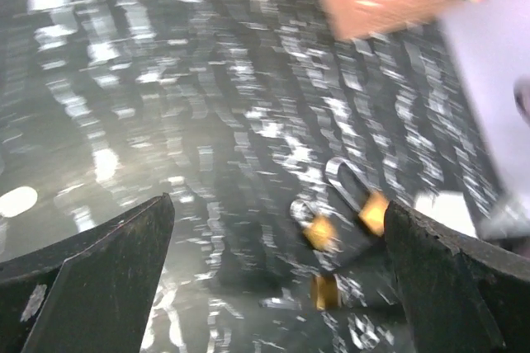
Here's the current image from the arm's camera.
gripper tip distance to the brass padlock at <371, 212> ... 0.384m
